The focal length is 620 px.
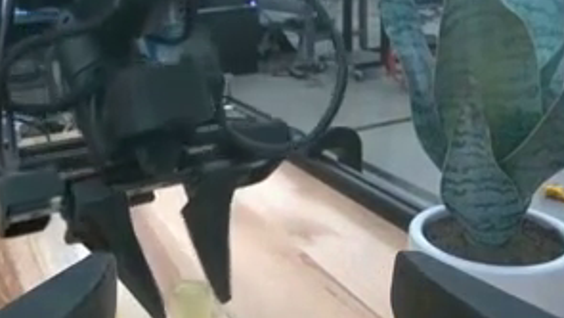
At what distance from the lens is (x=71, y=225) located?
0.35 metres

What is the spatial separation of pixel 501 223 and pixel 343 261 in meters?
0.17

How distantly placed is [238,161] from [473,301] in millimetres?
289

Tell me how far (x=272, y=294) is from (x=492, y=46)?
24.1 centimetres

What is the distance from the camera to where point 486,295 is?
0.294 feet

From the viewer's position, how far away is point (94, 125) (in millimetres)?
343

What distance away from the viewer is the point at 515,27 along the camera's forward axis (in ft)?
1.00

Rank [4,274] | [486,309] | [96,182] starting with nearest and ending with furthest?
1. [486,309]
2. [96,182]
3. [4,274]

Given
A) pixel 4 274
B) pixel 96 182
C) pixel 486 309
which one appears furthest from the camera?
pixel 4 274

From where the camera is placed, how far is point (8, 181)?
0.31 meters

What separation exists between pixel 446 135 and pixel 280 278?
0.18m

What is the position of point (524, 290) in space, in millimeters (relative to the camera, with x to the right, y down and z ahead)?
(129, 71, 352)

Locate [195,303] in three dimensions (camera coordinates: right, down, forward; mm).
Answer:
(-55, 92, 387)

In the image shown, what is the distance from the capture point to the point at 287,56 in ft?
15.20

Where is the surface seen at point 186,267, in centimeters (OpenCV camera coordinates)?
(-7.9, 8.9, 50.2)

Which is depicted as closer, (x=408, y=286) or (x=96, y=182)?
(x=408, y=286)

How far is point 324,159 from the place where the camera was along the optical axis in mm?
711

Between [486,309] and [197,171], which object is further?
[197,171]

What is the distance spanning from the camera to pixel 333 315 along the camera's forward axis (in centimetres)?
43.7

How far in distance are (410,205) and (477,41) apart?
0.955 ft

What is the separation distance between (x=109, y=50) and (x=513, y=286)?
0.842ft

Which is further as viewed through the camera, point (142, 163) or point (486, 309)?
point (142, 163)

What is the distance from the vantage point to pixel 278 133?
396mm
